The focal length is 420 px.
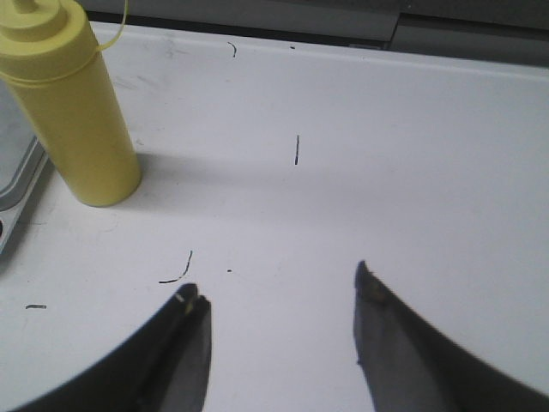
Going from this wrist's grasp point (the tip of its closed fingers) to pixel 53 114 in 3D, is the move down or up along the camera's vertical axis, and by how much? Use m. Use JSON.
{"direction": "up", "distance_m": 0.085}

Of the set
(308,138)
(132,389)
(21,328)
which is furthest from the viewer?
(308,138)

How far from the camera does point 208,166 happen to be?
409 mm

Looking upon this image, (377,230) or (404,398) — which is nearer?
(404,398)

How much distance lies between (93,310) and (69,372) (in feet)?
0.150

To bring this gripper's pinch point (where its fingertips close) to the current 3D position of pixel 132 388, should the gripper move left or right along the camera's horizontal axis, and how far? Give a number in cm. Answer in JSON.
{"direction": "left", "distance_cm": 2.5}

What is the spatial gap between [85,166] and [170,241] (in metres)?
0.092

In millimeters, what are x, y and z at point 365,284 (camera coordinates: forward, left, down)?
(110, -24, 23)

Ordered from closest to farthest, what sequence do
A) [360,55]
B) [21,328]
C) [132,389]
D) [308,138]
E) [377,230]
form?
[132,389]
[21,328]
[377,230]
[308,138]
[360,55]

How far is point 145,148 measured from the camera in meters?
0.415

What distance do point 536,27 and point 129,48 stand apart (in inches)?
17.91

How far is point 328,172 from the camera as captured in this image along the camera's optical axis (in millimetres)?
416

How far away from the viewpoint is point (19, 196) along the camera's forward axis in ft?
1.134

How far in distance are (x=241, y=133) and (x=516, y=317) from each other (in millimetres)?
296

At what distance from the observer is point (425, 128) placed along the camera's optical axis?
1.494 feet

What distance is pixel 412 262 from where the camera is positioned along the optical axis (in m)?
0.369

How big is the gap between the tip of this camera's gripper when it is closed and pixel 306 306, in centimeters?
23.4

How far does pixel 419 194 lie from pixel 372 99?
0.128 metres

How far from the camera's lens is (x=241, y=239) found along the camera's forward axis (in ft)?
1.216

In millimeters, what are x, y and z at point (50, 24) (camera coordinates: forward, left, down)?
(243, 126, -98)

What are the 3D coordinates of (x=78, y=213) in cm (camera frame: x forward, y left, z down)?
(37.1, 16.9, 1.5)

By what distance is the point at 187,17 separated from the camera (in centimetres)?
51.2

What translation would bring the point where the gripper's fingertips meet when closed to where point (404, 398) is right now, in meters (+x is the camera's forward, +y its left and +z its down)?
(-0.038, -0.022, 0.005)

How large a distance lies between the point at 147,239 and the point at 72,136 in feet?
0.354

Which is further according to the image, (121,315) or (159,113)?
(159,113)

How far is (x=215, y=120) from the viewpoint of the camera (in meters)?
0.442
